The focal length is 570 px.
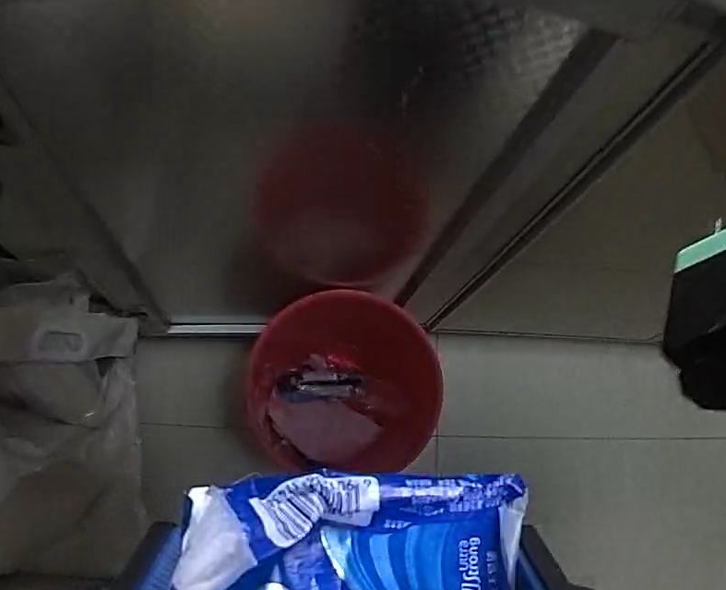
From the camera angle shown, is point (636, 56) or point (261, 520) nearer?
point (261, 520)

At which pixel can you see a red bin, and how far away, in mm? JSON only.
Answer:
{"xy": [345, 376], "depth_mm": 760}

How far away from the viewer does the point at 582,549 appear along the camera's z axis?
0.81 metres

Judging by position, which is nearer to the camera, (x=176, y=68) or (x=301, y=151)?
(x=176, y=68)

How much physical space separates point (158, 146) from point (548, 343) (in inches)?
29.09

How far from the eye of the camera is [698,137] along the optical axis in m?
0.31

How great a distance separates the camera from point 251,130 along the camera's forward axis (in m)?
0.33

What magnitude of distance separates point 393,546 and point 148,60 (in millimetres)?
253

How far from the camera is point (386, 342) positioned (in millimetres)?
681

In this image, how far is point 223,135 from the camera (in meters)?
0.33

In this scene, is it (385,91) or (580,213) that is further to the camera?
(580,213)

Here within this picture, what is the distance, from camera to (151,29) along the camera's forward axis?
22.9cm

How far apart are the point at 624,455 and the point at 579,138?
0.73 meters

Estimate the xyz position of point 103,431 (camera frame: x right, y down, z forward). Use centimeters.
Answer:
(-32.5, 16.3, 63.5)

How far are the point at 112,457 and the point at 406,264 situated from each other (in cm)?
42.5

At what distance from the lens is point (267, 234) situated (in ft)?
1.59

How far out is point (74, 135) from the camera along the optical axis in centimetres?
30.6

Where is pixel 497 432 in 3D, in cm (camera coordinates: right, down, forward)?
(21.3, 21.1, 84.3)
